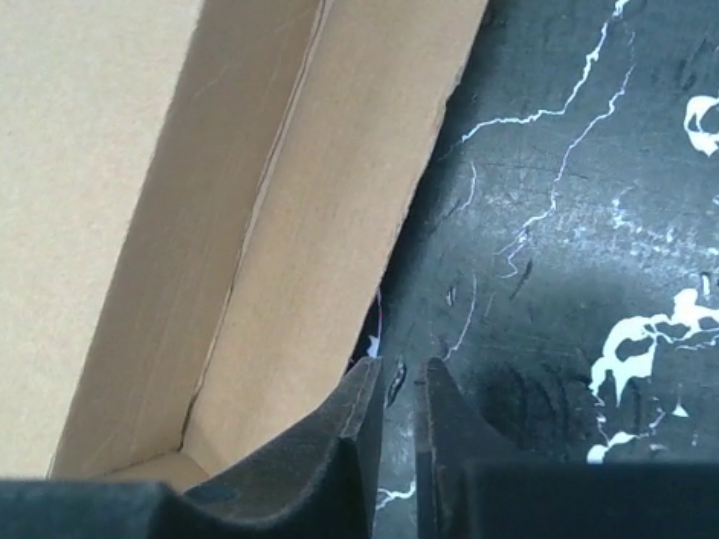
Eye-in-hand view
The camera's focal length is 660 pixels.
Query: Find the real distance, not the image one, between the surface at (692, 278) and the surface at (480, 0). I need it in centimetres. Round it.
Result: about 10 centimetres
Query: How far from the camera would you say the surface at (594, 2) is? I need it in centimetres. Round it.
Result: about 20 centimetres
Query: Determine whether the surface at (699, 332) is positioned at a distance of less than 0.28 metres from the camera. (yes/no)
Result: yes
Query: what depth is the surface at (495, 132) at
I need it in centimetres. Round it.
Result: about 21 centimetres
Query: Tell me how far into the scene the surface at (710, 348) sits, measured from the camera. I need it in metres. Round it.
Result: about 0.18 metres
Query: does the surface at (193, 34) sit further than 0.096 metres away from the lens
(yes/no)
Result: yes
